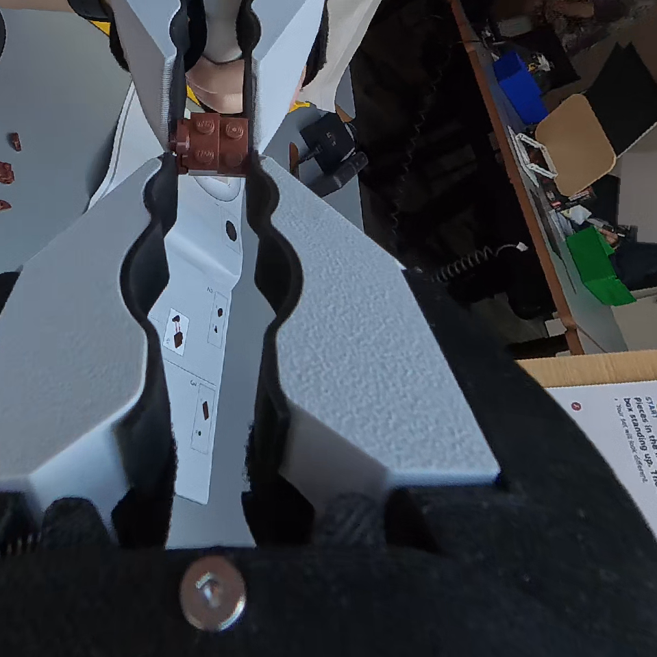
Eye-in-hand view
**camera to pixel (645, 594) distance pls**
6.7 centimetres.

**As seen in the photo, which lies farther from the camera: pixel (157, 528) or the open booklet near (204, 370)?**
The open booklet near (204, 370).

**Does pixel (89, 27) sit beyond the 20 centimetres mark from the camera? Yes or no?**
Yes.

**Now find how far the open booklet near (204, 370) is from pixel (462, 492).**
44.5 centimetres.

